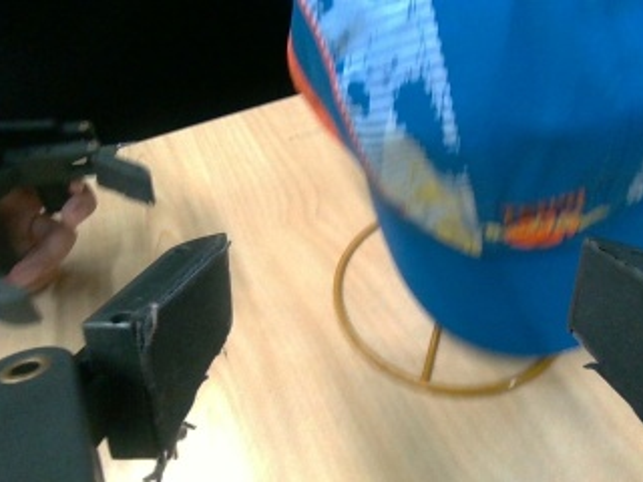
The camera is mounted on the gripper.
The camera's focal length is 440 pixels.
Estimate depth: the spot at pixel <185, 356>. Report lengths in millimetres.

The spot at pixel <185, 356> sits about 75 millimetres away.

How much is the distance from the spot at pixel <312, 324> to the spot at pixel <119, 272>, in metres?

Approximately 0.16 metres.

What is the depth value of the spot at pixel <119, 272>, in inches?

Roughly 14 inches from the viewpoint.

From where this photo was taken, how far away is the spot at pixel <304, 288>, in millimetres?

It's about 312 millimetres away.

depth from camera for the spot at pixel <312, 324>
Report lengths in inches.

It's 11 inches away.

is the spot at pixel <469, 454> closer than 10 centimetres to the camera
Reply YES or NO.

NO

